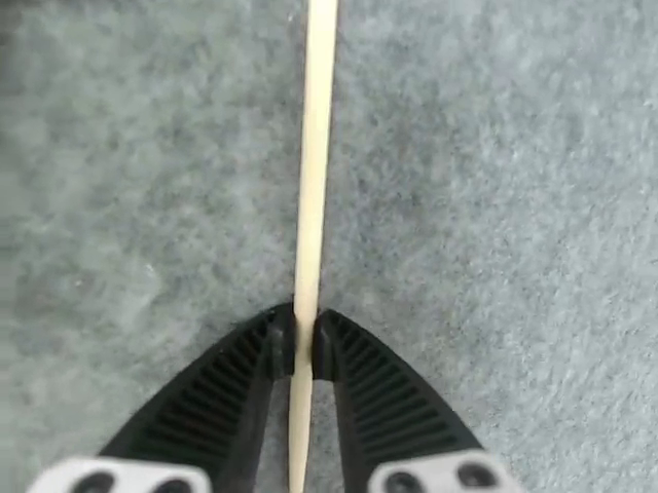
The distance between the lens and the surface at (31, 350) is 10.1 centimetres.
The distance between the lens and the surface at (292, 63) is 11.0 centimetres.
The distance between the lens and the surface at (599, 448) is 20.9 centimetres.
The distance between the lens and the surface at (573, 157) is 15.6 centimetres.
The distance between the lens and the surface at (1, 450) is 10.4 centimetres.
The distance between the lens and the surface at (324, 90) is 10.9 centimetres.
